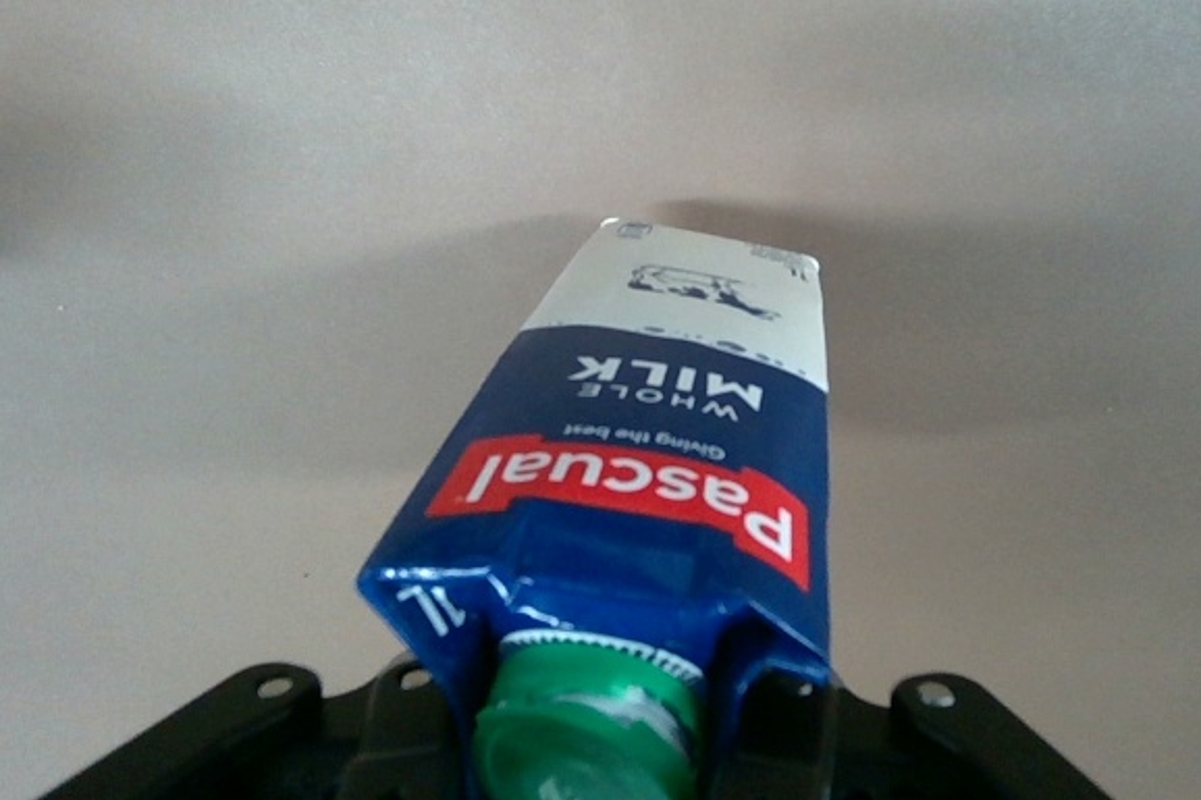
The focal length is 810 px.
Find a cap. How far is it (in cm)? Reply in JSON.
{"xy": [584, 747], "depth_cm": 9.9}
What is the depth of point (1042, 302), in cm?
32.0
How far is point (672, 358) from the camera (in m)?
0.156
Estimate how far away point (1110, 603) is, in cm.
36.4
